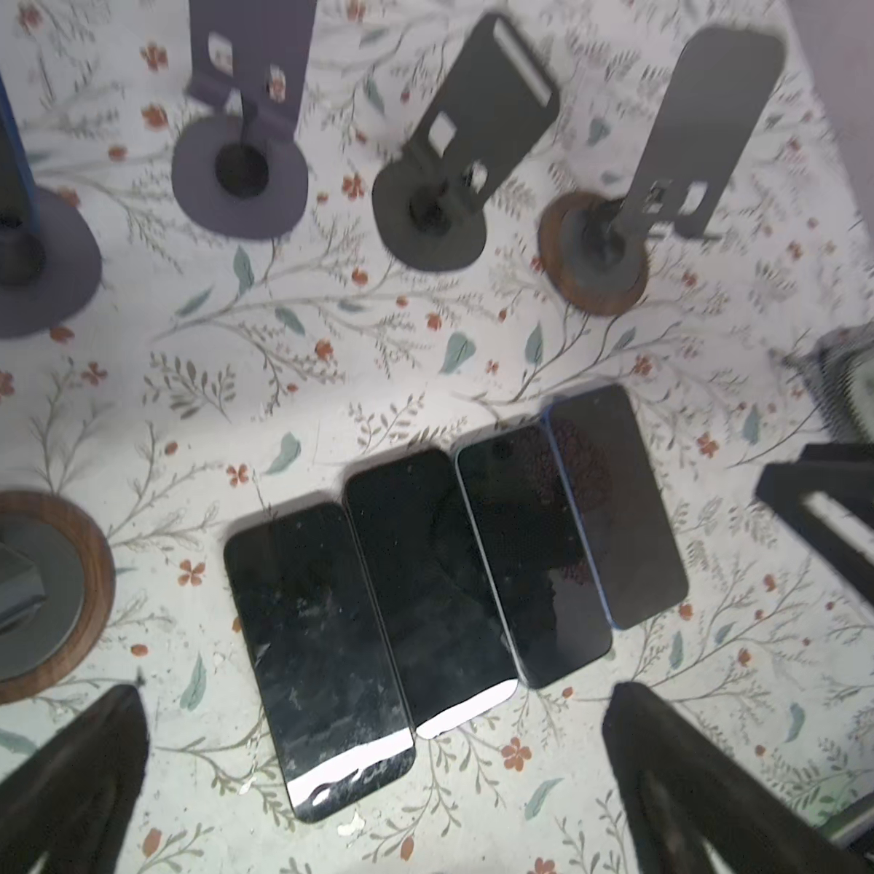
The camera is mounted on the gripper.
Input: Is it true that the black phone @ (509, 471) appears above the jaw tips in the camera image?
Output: Yes.
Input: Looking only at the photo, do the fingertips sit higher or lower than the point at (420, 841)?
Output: The fingertips are higher in the photo.
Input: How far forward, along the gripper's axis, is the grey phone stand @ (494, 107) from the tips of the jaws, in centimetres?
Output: In the gripper's forward direction, the gap from the tips to the grey phone stand @ (494, 107) measures 22.8 centimetres.
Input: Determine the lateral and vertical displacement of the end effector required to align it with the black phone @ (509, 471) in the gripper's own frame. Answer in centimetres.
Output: The alignment correction needed for the black phone @ (509, 471) in the gripper's frame is 7.3 centimetres right and 6.9 centimetres down.
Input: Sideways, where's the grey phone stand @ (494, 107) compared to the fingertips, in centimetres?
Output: The left/right gap between the gripper fingers and the grey phone stand @ (494, 107) measures 5.3 centimetres right.
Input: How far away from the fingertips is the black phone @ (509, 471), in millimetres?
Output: Straight-line range from the fingertips to the black phone @ (509, 471): 222 millimetres.
